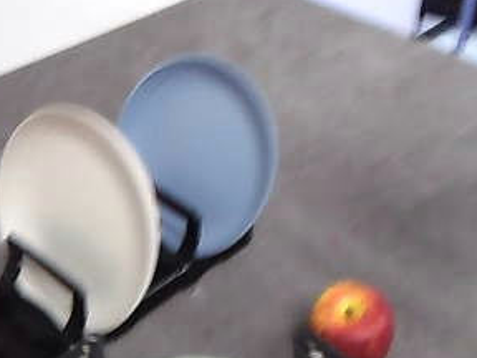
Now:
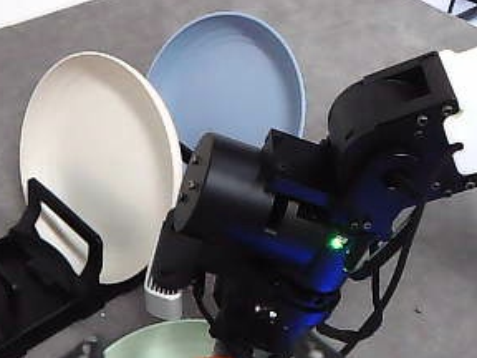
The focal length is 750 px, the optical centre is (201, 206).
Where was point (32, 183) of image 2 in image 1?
[10, 239]
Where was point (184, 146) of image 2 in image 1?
[159, 191]
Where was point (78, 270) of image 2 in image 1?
[63, 323]
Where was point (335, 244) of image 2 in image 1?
moved
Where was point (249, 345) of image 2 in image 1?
moved
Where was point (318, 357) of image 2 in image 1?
on the gripper
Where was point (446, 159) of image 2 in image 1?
moved
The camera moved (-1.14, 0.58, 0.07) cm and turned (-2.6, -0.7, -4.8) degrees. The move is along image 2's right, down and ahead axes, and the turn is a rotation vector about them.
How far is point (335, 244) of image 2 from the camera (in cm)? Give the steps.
Same point in image 1: it moved, so can't triangulate
Depth ~ 43.1 cm
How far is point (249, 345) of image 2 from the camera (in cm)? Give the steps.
Same point in image 1: it moved, so can't triangulate
Depth ~ 49.1 cm
